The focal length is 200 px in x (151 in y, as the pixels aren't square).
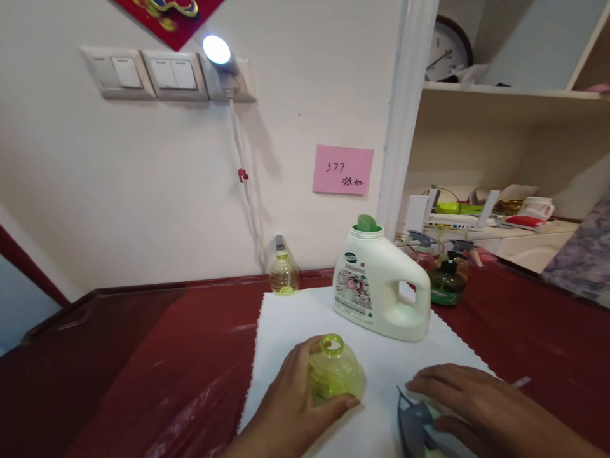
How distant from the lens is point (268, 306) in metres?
0.472

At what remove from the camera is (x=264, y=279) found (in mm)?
584

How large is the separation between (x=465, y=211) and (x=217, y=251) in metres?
0.965

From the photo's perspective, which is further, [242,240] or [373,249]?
[242,240]

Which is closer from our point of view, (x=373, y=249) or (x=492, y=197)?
(x=373, y=249)

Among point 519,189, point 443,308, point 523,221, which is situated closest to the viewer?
point 443,308

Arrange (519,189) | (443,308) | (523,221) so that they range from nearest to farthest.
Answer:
(443,308) < (523,221) < (519,189)

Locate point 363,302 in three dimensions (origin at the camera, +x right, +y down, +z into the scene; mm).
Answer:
(109, 180, 365)

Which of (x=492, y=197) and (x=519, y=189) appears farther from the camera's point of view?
(x=519, y=189)

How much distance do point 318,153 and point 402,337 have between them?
520 millimetres

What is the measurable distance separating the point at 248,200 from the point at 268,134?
18.9 centimetres

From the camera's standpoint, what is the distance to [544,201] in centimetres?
73.0

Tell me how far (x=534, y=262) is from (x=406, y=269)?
96.2 centimetres

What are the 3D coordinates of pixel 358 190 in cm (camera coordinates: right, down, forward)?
(13.7, -13.1, 50.1)

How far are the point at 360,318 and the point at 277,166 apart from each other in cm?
45.8

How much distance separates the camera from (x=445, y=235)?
2.176 ft

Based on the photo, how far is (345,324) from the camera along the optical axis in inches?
15.83

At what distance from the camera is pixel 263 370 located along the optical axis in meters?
0.329

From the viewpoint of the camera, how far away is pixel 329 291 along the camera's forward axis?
1.644ft

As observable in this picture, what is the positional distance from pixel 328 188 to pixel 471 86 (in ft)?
1.413

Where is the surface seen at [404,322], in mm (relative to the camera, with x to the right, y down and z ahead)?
(175, 216, 342)

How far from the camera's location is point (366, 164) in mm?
471

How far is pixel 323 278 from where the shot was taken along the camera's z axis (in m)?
0.563
